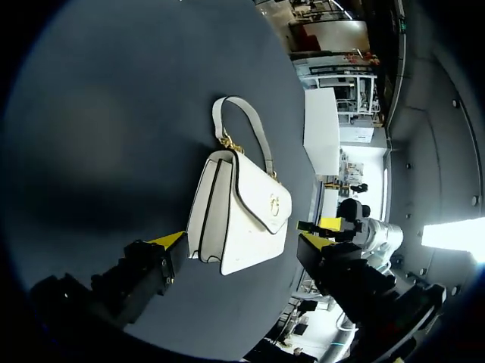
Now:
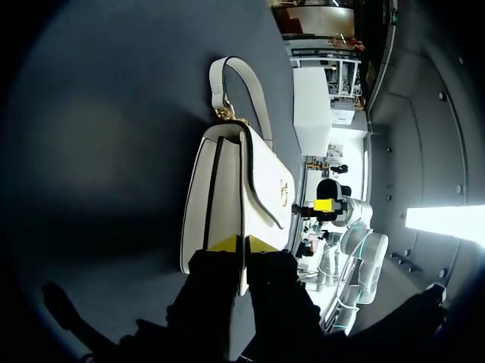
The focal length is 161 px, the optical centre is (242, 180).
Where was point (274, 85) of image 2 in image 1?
[280, 109]
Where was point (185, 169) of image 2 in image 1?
[192, 180]
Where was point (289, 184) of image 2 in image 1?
[281, 198]
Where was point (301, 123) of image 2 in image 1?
[311, 143]
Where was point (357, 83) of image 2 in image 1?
[375, 99]
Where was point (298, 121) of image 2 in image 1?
[309, 141]
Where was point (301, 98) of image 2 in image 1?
[312, 119]
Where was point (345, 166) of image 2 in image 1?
[365, 185]
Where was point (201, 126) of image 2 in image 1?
[206, 151]
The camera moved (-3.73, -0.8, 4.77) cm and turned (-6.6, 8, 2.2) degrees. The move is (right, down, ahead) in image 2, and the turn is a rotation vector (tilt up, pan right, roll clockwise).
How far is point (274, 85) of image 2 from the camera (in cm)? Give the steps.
Match in image 1: (280, 109)
Lens distortion: too large to triangulate
Depth by eye ≈ 33.3 cm
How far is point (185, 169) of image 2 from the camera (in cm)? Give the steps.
Match in image 1: (192, 180)
Lens distortion: small
Corrected for the turn = (192, 180) rotated by (6.6, -8, -2.2) degrees = (165, 163)
Parallax in x = 165 - 185 = -20 px
Pixels from centre = 165 - 242 = -77 px
Depth = (focal length * move right - pixels from centre * move ahead) / parallax = (161 * (-3.73) - (-77) * 4.77) / (-20) = (-600.53 - (-367.29)) / (-20) = -233.24 / (-20) = 11.7 cm
